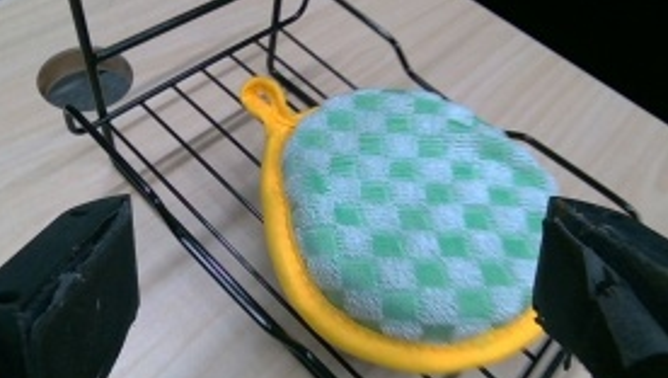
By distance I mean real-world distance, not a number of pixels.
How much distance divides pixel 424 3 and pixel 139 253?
261 millimetres

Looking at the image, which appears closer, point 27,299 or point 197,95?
point 27,299

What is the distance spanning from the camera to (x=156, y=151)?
0.258 metres

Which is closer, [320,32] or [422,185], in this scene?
[422,185]

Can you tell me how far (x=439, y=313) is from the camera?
17.2 cm

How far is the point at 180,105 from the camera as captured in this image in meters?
0.278

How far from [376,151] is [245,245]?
7.8cm

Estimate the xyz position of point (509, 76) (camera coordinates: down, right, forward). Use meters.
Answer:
(-0.072, 0.111, 0.345)

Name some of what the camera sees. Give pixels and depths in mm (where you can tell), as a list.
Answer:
- potholder [402,214]: 190 mm
- wire rack [180,151]

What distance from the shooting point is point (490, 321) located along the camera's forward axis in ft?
0.575

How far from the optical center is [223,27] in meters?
0.320

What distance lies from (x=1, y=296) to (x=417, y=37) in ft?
1.061

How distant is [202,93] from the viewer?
0.941ft

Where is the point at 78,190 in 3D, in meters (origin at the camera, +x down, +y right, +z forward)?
(0.000, -0.120, 0.238)

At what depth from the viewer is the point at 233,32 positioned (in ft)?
1.046

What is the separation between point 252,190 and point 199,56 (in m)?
0.097

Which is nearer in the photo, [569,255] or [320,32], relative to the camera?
[569,255]

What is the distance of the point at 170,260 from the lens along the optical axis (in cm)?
22.7
